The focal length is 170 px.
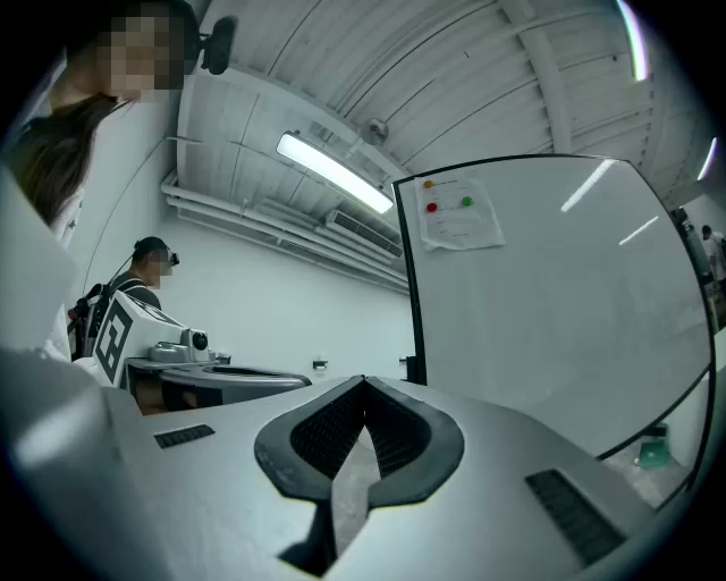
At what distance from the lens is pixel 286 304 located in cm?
211.5

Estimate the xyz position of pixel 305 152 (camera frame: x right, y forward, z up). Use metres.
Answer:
(-0.462, 1.112, 1.104)

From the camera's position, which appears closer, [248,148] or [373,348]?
[248,148]

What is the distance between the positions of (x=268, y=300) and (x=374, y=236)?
64.64 inches

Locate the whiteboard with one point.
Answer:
[545,330]

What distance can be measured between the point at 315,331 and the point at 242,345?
0.947m

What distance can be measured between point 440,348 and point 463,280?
0.160m

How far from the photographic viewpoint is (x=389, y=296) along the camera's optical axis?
3383mm

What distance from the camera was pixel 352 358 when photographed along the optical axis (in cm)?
249.7

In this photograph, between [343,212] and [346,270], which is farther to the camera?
[346,270]

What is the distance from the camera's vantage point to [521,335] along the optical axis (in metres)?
0.269

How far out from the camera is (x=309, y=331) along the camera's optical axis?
2210 millimetres

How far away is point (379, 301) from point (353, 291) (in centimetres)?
59.0

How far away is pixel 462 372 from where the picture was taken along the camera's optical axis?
300mm

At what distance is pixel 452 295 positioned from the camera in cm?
35.8

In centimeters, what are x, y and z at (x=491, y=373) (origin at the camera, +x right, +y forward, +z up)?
(25.4, 27.4, -16.5)

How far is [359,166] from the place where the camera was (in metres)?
1.532

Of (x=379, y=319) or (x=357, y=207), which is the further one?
(x=379, y=319)
